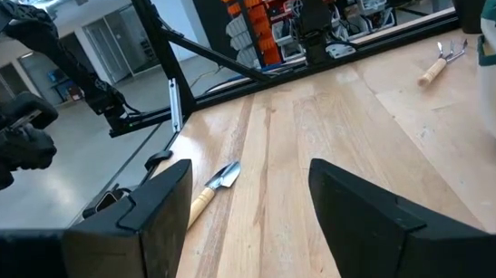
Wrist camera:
What vertical jog, in the gripper's own frame, puts the fingertips in line with the bag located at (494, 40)?
Up 1.2 in
Tell me the sideways distance I'd have to cover to line up with the bag.
Right 9.2 in
What's the camera's distance to the bag?
10.2 in
